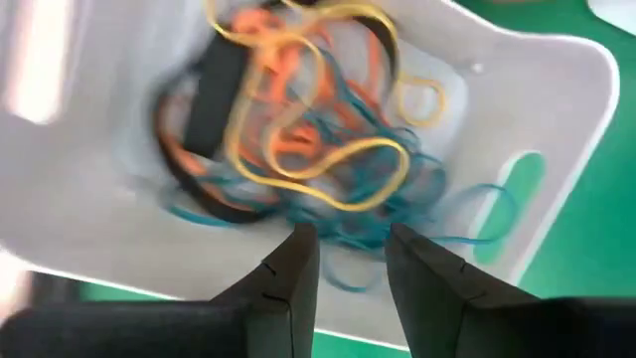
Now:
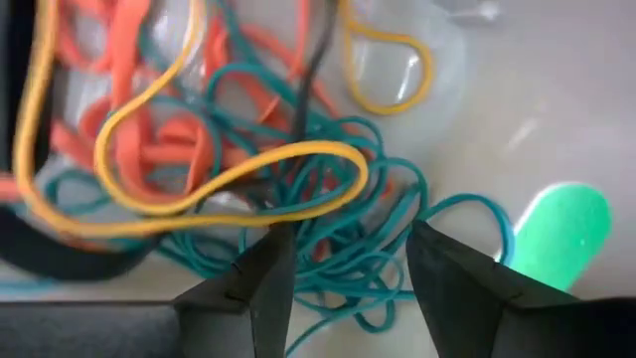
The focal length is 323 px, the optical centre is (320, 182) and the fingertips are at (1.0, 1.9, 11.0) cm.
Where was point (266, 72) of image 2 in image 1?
[354, 101]
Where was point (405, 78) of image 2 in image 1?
[432, 105]
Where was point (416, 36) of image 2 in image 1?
[437, 81]
